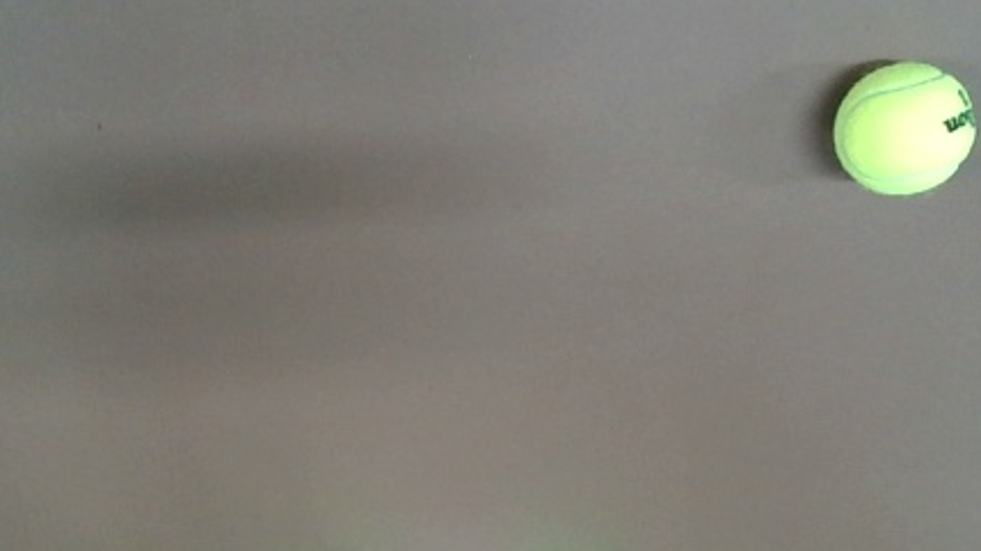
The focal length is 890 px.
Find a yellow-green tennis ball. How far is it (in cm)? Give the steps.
Position in the image: (904, 124)
Edges: (905, 62), (905, 193)
Size in the image = 193 - 62 = 131 px
Actual size ≈ 6.8 cm
Distance = focal length * actual size / size in the image = 890 * 6.8 / 131 = 46.2 cm
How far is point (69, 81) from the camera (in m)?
0.49
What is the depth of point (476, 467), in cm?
62.5
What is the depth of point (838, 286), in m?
0.55
